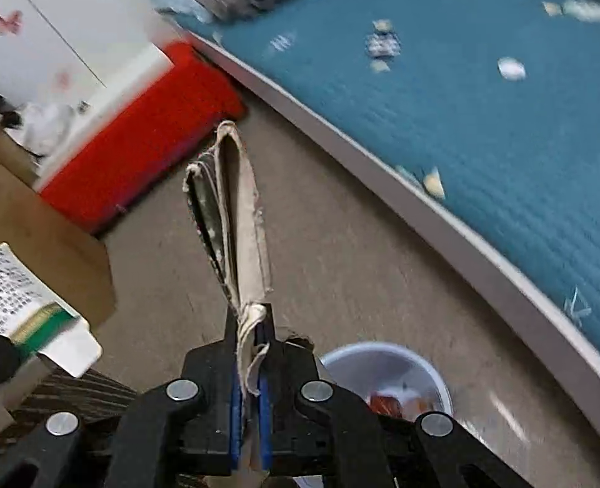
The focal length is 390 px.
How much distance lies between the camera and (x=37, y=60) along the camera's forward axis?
3.738 feet

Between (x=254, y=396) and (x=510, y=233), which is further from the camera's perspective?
(x=510, y=233)

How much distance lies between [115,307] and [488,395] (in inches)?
44.91

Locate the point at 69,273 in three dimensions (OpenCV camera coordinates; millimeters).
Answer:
(-716, 102, 1053)

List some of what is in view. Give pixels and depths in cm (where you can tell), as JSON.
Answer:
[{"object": "teal cover", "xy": [559, 114], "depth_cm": 39.6}, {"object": "folded newspaper", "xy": [235, 226]}, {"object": "bin", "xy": [384, 386], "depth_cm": 68.8}]

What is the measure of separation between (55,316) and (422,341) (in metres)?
0.76

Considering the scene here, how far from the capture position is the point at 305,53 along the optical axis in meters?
0.71

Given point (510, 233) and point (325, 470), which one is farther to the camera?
point (510, 233)

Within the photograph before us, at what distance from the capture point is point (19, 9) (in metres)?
0.97

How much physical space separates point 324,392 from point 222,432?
23 mm

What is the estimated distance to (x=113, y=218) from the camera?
146.8 centimetres

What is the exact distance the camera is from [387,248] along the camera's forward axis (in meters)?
0.92

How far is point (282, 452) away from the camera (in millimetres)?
65

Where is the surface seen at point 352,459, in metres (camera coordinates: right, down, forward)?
(0.010, 0.038, 0.060)

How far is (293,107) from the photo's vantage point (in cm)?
73.8

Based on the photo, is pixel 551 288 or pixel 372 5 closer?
pixel 551 288

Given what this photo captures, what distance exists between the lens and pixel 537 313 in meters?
0.35

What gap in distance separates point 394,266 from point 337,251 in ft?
0.51
